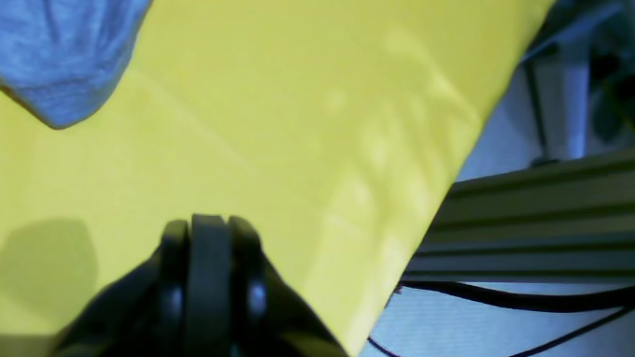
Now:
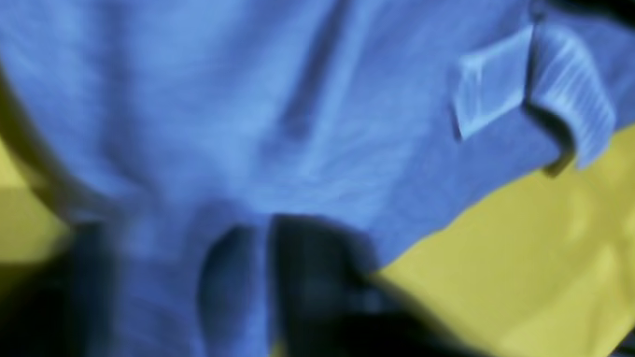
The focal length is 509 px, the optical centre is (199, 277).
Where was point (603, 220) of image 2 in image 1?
[348, 158]
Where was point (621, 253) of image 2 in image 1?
[378, 185]
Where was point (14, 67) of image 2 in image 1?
out of view
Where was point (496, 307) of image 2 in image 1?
hidden
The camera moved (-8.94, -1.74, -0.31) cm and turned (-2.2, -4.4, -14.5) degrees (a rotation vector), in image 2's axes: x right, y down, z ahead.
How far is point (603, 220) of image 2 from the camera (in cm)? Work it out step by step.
Same point in image 1: (348, 158)
Lens distortion: small
Corrected for the turn = (348, 158) rotated by (2.2, 4.4, 14.5) degrees = (421, 182)
Shift in x = 421 − 603 = -182 px
Pixels from centre = 421 − 199 = 222 px
Depth = (focal length × move right − pixels from centre × move ahead) / shift = (509 × (-8.94) − 222 × (-0.31)) / (-182) = (-4550.46 − (-68.82)) / (-182) = -4481.64 / (-182) = 24.6 cm
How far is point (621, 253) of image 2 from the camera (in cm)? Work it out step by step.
Same point in image 1: (378, 185)
Lens distortion: small
Corrected for the turn = (378, 185) rotated by (2.2, 4.4, 14.5) degrees = (445, 216)
Shift in x = 445 − 621 = -176 px
Pixels from centre = 445 − 199 = 246 px
Depth = (focal length × move right − pixels from centre × move ahead) / shift = (509 × (-8.94) − 246 × (-0.31)) / (-176) = (-4550.46 − (-76.26)) / (-176) = -4474.2 / (-176) = 25.4 cm
